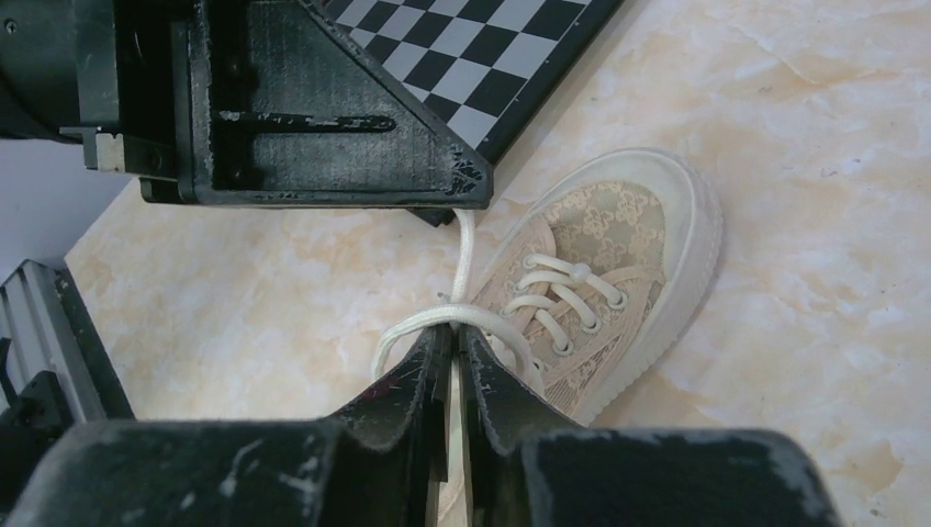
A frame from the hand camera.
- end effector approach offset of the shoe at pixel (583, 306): 4.0cm.
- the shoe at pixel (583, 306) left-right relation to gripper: Right.
